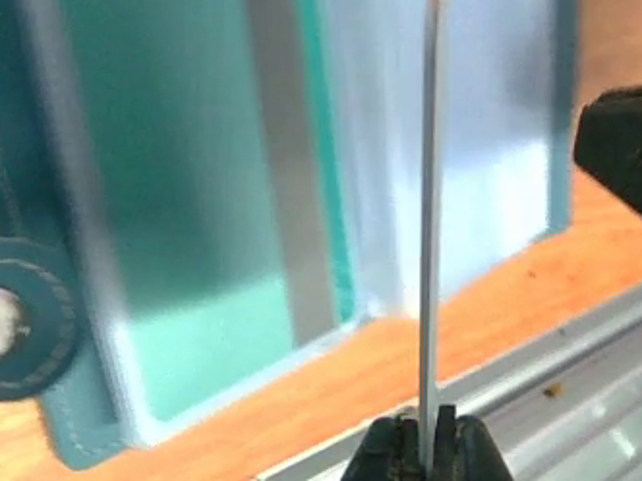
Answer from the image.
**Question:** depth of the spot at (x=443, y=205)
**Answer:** Approximately 0.193 m.

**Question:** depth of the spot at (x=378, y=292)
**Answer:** Approximately 0.188 m.

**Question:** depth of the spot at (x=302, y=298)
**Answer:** Approximately 0.171 m.

